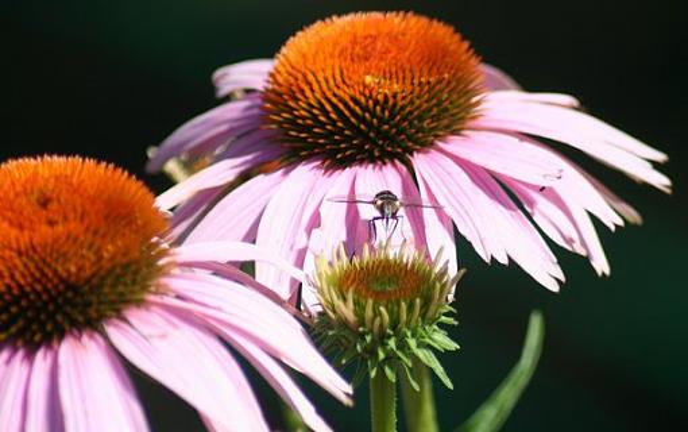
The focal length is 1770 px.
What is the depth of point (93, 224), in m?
0.235
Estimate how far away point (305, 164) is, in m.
0.287
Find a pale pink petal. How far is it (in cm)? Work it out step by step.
Location: (576, 137)
Edges: (483, 104), (669, 181)
Span in pixels = sqrt((669 - 483)^2 + (181 - 104)^2) = 201 px
Real span ≈ 3.3 cm
Depth = focal length * real span / span in pixels = 1770 * 3.3 / 201 = 29.1 cm
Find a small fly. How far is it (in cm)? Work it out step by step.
Location: (385, 211)
Edges: (328, 200), (441, 207)
Span in pixels = sqrt((441 - 328)^2 + (207 - 200)^2) = 113 px
Real span ≈ 1.7 cm
Depth = focal length * real span / span in pixels = 1770 * 1.7 / 113 = 26.6 cm
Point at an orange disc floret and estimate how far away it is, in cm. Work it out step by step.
Location: (371, 88)
Edges: (263, 107), (479, 72)
Span in pixels = sqrt((479 - 263)^2 + (107 - 72)^2) = 219 px
Real span ≈ 3.6 cm
Depth = focal length * real span / span in pixels = 1770 * 3.6 / 219 = 29.1 cm
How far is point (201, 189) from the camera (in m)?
0.289
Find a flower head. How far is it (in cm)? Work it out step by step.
Location: (399, 146)
Edges: (173, 134), (667, 178)
Span in pixels = sqrt((667 - 173)^2 + (178 - 134)^2) = 496 px
Real span ≈ 8.0 cm
Depth = focal length * real span / span in pixels = 1770 * 8.0 / 496 = 28.5 cm
